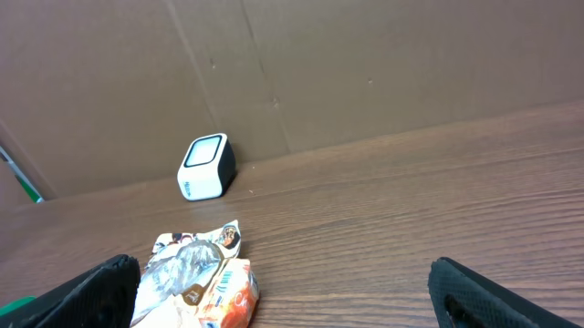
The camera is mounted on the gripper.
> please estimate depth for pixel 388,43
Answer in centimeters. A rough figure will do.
That's 53 centimeters.
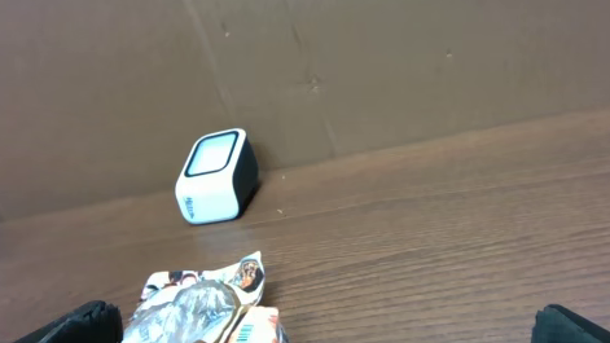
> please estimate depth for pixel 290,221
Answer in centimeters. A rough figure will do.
That's 52 centimeters.
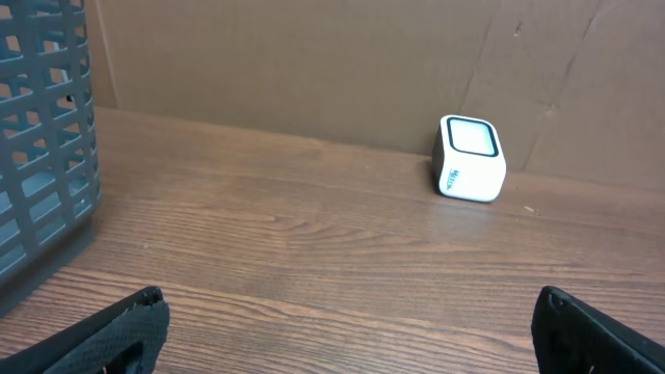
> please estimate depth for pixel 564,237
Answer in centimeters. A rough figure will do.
That's 45 centimeters.
